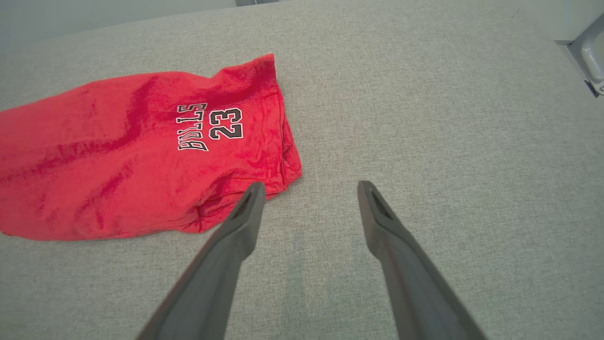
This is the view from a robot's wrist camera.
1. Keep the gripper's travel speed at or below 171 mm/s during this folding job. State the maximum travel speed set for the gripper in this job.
The maximum travel speed is 171 mm/s.
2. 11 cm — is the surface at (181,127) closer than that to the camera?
No
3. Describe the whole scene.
A red garment printed with "BULLS" and the number 23 lies on a plain greyish surface, toward the upper left and running out of view at the left edge. Two dark gripper fingers reach in from the bottom. Parts of grey, metallic-looking objects show at the top edge and in the upper right corner.
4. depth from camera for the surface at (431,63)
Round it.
27 cm
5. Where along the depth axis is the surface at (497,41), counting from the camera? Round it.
29 cm
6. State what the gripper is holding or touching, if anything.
Nothing; its fingers are open and empty.
